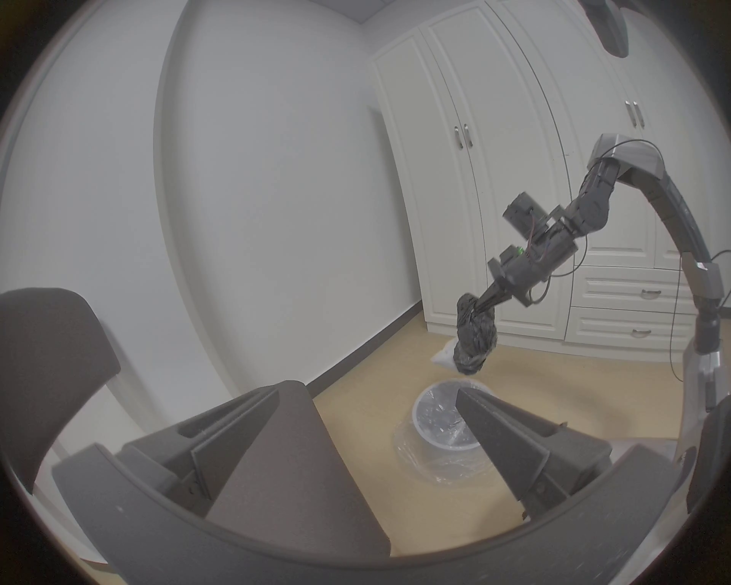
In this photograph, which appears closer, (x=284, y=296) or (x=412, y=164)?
(x=284, y=296)

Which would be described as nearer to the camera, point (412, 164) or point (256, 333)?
point (256, 333)

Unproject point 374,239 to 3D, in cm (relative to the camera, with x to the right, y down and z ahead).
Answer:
(5.5, -32.5, 115.9)

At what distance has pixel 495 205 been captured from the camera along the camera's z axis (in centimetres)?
72.4

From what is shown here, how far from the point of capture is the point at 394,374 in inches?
38.03

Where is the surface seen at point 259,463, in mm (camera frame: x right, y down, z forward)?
(-152, 243, 205)

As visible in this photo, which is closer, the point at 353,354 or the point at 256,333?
the point at 256,333

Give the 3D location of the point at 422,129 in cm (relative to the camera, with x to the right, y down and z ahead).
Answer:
(28.3, -81.3, 77.8)

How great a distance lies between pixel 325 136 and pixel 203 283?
3.008ft

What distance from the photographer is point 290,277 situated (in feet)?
2.673

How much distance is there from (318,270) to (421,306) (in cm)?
97.2

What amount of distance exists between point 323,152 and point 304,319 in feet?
2.763

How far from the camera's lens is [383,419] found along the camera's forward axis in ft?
2.351

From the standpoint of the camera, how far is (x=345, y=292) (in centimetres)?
103.0

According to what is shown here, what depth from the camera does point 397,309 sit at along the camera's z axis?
1.361 meters

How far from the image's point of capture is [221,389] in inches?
16.36

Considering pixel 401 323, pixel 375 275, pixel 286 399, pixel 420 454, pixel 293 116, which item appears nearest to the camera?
pixel 286 399

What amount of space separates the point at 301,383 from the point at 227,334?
1.481ft

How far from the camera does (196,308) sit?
22.00 inches

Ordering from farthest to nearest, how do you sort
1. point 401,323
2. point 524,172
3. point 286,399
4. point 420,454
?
point 401,323, point 524,172, point 420,454, point 286,399

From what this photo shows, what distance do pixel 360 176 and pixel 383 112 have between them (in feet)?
1.317

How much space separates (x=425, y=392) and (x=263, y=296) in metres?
0.677

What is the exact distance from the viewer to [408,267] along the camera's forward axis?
4.666 feet
